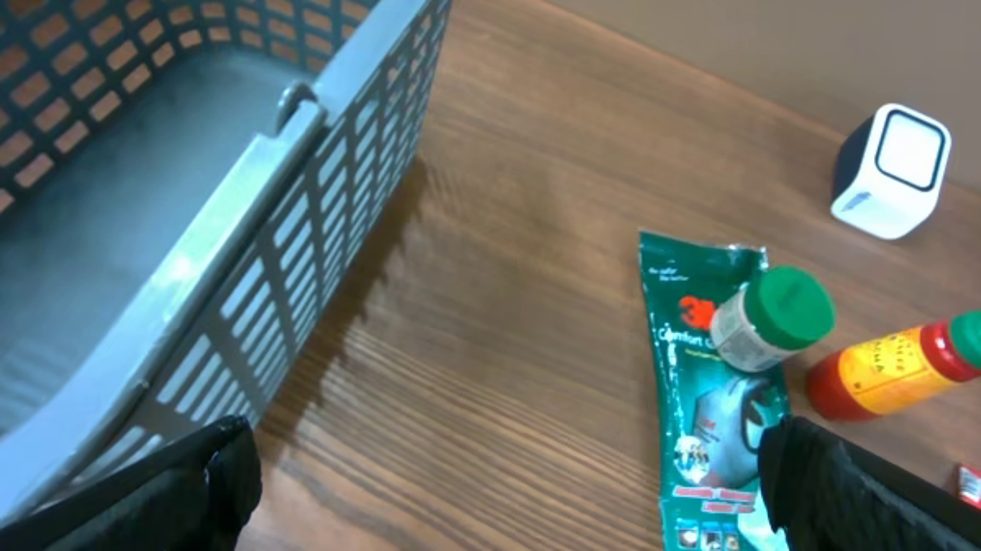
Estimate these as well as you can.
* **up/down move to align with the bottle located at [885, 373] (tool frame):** 19.1 centimetres down
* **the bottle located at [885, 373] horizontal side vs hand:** right
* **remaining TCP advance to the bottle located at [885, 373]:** 26.0 centimetres
